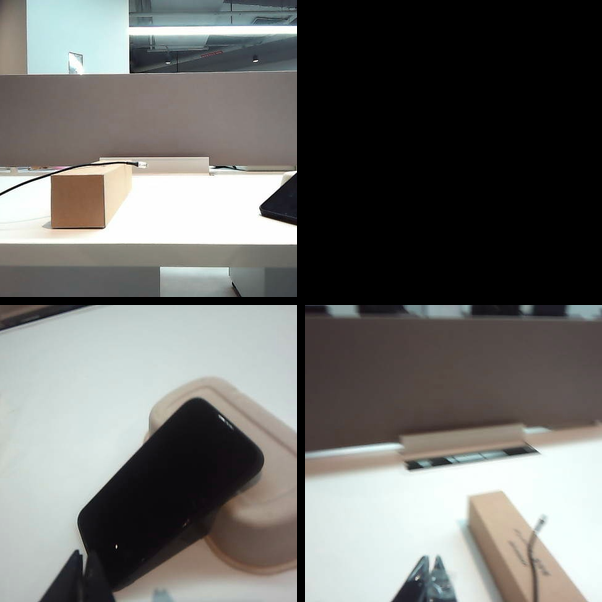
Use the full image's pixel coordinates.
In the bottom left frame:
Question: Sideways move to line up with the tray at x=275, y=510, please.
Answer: Should be 11.2 cm right.

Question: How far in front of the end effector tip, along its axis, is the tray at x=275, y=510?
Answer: Estimated 7.5 cm.

